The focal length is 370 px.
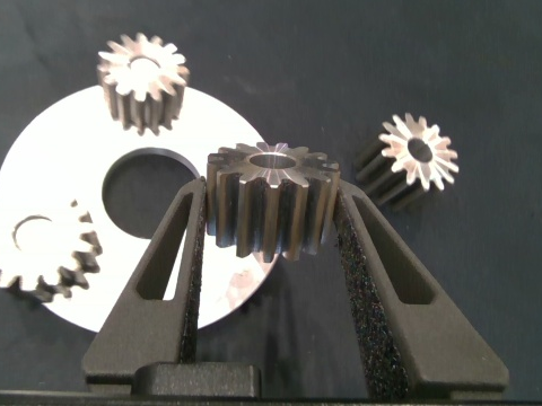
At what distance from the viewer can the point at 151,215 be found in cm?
17.5

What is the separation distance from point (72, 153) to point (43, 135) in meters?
0.017

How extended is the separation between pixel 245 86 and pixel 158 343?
7.55 inches

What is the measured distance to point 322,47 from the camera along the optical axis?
267 mm

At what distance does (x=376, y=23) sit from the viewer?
0.987 ft

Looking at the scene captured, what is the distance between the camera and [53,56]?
0.195 metres

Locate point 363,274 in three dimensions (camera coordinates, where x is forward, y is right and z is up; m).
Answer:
(0.091, 0.022, -0.017)

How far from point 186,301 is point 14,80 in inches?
7.14

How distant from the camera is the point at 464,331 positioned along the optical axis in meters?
0.074

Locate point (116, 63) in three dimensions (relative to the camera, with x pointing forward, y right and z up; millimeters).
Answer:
(162, -71, 64)

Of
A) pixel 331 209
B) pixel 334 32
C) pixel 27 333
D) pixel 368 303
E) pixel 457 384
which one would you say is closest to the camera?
pixel 457 384

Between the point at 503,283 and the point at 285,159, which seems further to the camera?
the point at 503,283

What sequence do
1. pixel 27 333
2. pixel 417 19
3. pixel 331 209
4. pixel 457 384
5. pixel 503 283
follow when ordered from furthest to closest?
1. pixel 417 19
2. pixel 503 283
3. pixel 27 333
4. pixel 331 209
5. pixel 457 384

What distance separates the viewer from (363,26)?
29.3cm

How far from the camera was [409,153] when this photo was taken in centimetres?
20.7

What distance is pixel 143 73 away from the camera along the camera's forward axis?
165 mm

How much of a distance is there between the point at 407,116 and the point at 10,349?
0.228 meters

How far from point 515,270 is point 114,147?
0.810 ft

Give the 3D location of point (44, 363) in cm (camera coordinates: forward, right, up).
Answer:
(13.9, -9.1, -6.5)

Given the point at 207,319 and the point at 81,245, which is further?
the point at 207,319

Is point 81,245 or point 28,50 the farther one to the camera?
point 28,50

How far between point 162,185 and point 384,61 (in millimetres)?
198

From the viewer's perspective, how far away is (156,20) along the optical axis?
22.9 cm
